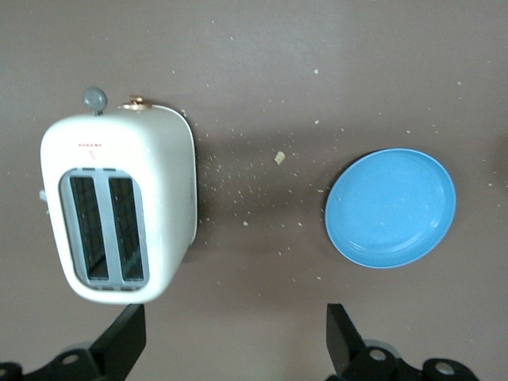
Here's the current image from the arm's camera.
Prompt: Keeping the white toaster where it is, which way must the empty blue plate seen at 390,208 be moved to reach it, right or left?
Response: left

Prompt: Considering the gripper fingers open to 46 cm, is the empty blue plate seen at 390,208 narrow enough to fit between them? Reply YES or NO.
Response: YES.

